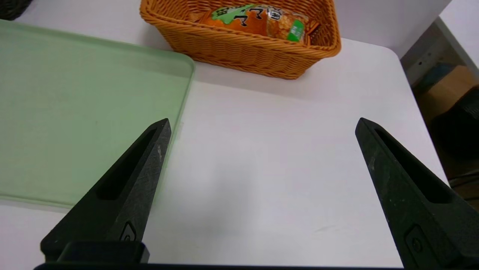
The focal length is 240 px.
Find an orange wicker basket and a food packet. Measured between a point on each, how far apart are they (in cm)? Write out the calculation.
Orange wicker basket: at (232, 49), depth: about 36.6 cm
Food packet: at (263, 20), depth: about 37.5 cm
Gap in the image plane: about 6.9 cm
Depth gap = 37.5 - 36.6 = 0.9 cm
Distance = sqrt(gap in the image plane^2 + depth gap^2) = sqrt(6.9^2 + 0.9^2) = 7.0 cm
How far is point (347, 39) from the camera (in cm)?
52.5
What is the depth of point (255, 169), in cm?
32.1
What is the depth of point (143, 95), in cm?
35.8
